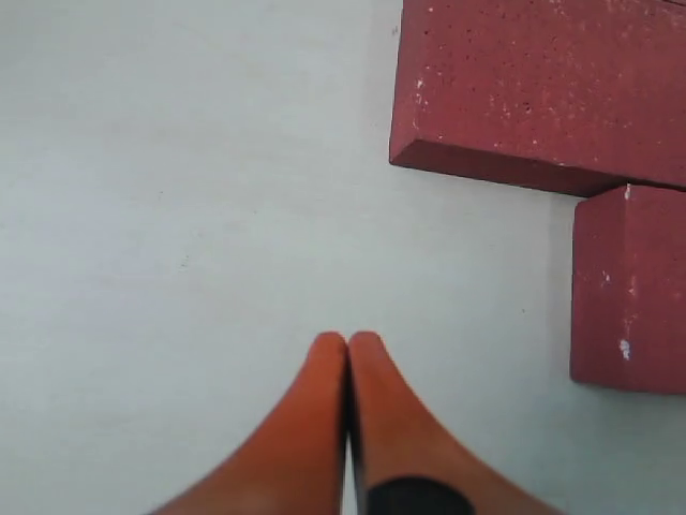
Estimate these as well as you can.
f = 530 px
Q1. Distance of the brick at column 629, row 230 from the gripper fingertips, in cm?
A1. 25cm.

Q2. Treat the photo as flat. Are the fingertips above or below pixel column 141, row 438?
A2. Above.

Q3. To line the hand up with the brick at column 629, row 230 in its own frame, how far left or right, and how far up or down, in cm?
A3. 16cm right, 3cm down.

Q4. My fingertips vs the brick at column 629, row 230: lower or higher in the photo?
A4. Lower.

